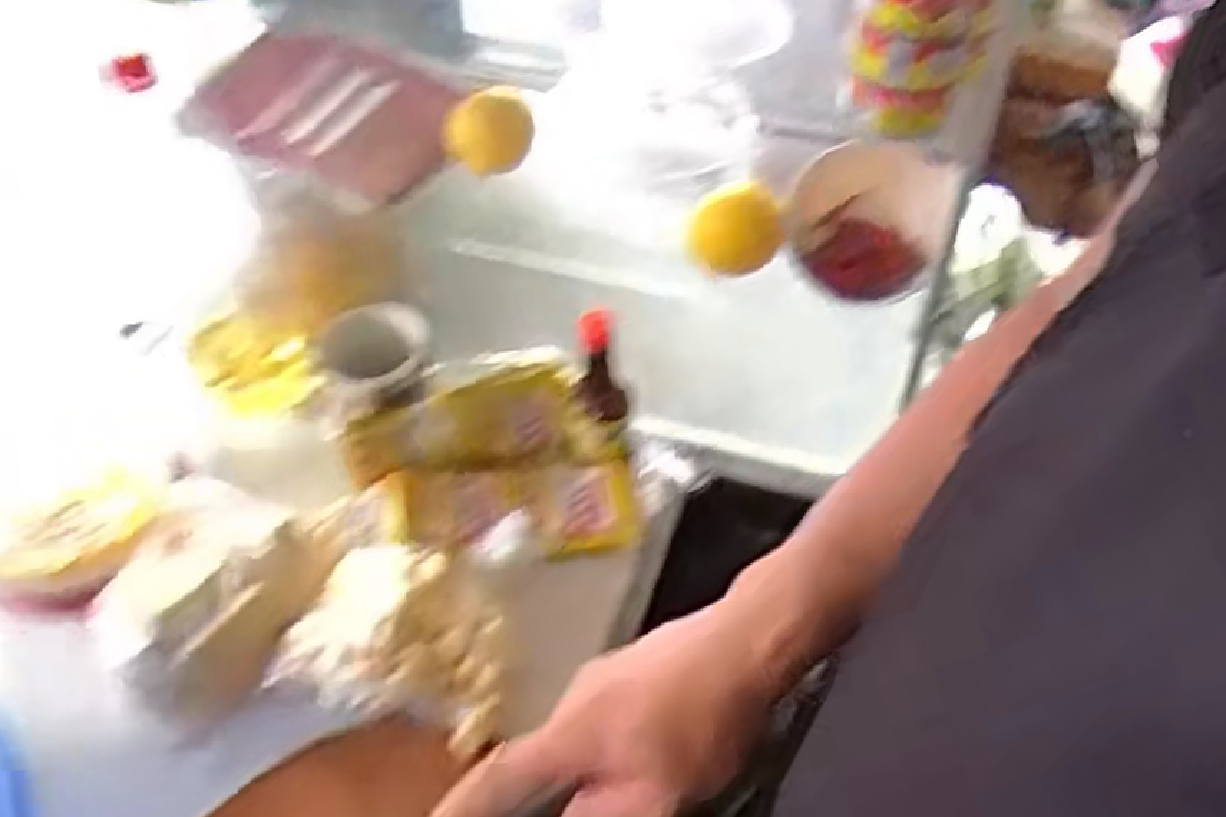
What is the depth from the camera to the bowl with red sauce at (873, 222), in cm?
74.2
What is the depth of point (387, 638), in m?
0.64
